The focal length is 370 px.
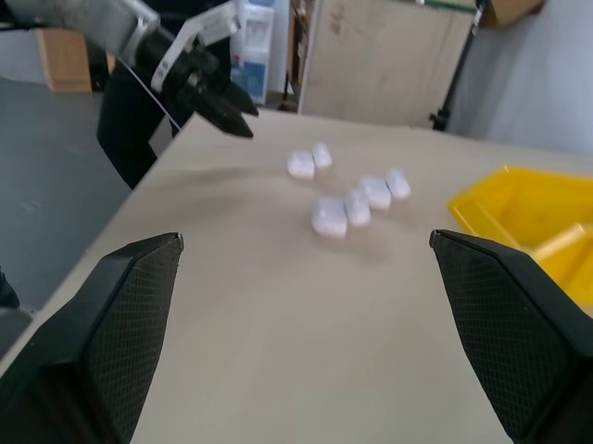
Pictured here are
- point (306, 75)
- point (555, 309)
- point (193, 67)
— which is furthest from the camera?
point (306, 75)

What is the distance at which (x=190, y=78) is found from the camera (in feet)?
1.14

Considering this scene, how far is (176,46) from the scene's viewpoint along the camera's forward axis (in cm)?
34.5

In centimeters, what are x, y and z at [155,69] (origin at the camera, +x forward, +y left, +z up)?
(34.8, 13.0, 14.8)

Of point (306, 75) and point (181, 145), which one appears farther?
point (306, 75)

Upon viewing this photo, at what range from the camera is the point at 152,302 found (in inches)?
3.13

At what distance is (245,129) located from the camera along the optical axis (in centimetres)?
39.5

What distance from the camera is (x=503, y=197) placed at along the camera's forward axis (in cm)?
36.5

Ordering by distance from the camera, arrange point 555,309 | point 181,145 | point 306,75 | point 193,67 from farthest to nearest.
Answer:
point 306,75, point 181,145, point 193,67, point 555,309

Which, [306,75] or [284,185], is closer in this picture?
[284,185]

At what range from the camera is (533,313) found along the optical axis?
0.206 feet

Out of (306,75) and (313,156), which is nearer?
(313,156)

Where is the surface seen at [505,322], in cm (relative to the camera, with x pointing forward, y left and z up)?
(6.9, -4.1, -1.9)

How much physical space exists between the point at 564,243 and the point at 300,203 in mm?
232

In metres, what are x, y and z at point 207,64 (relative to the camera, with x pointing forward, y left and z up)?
(0.355, 0.082, 0.156)

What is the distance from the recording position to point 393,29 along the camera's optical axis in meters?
0.94

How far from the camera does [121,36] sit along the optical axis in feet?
1.11

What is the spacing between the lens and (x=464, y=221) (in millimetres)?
356

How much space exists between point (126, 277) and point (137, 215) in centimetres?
28.4

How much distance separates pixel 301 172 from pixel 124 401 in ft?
1.27

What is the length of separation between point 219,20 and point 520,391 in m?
0.40

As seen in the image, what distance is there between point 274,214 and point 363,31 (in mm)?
795

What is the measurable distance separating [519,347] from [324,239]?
27.4 cm
